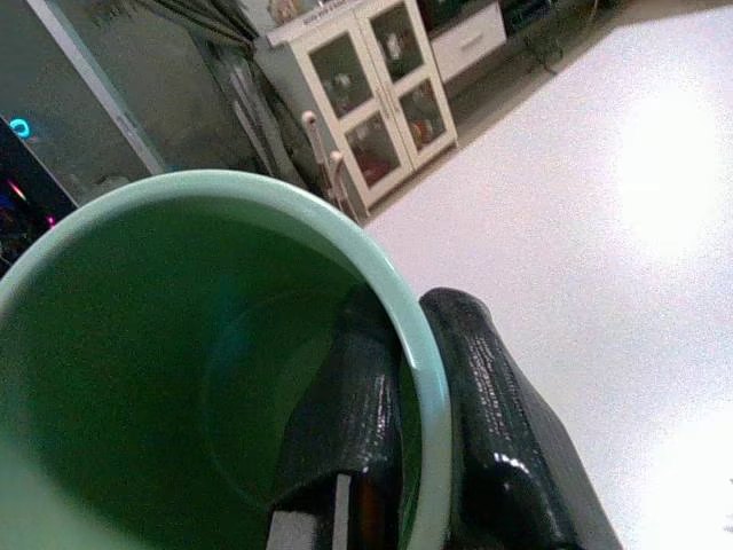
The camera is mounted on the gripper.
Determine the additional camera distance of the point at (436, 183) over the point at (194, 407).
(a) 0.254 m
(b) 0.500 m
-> (b) 0.500 m
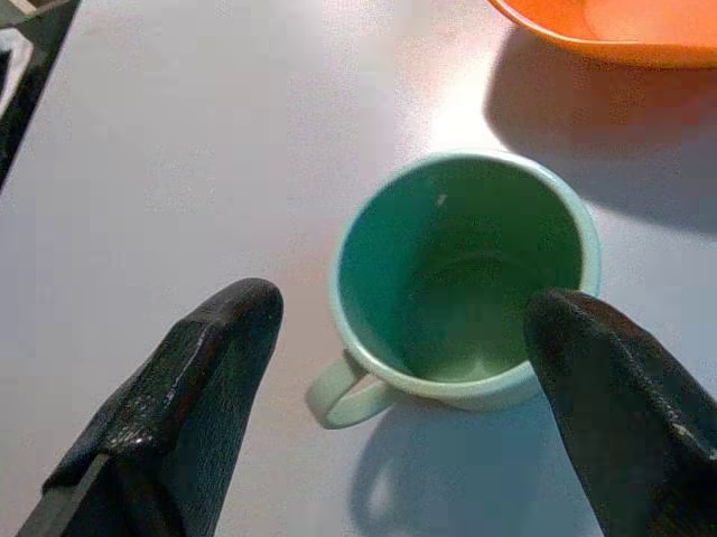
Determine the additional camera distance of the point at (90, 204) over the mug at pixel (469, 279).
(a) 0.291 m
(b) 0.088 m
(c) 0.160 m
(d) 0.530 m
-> (c) 0.160 m
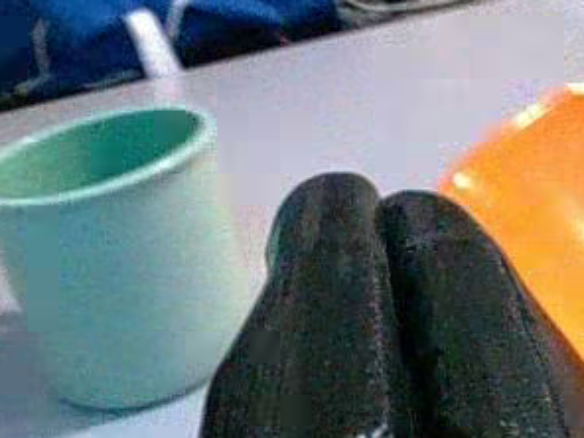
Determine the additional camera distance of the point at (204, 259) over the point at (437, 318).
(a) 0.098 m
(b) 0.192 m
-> (b) 0.192 m
